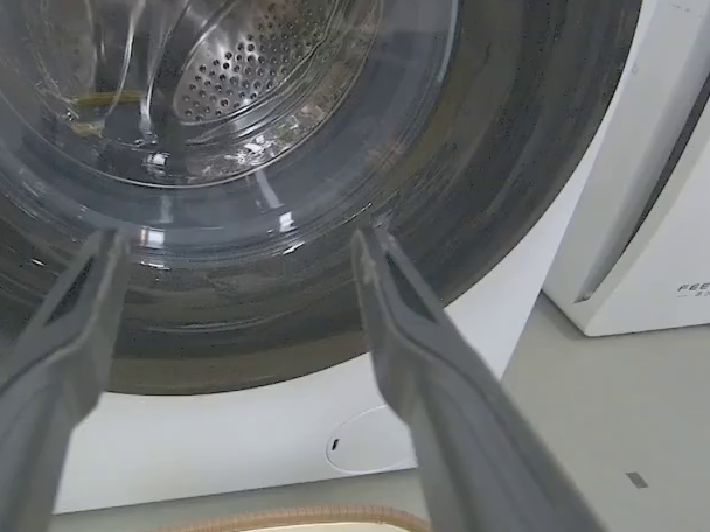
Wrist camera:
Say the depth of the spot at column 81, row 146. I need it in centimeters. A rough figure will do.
I'd say 36 centimetres.
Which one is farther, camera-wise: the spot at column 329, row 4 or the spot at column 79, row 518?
That's the spot at column 79, row 518.
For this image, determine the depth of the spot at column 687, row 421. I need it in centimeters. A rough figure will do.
85 centimetres, roughly.
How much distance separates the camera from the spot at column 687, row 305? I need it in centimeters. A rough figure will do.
Roughly 95 centimetres from the viewpoint.
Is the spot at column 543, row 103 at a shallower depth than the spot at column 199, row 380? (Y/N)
Y.
